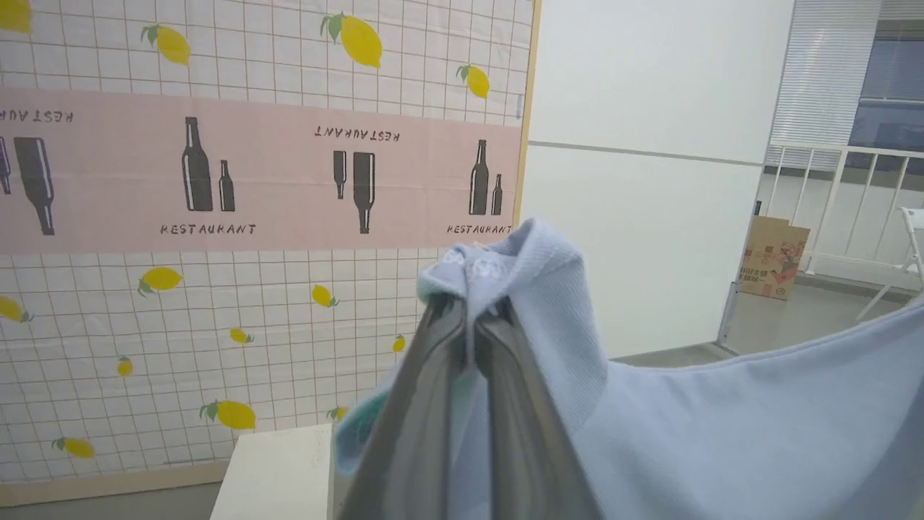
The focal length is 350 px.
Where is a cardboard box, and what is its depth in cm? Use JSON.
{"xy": [777, 239], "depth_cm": 234.1}
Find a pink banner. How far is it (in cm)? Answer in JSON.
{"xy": [139, 172], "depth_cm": 64.0}
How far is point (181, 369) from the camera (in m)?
0.76
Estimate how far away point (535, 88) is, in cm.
99.5
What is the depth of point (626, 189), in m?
1.20
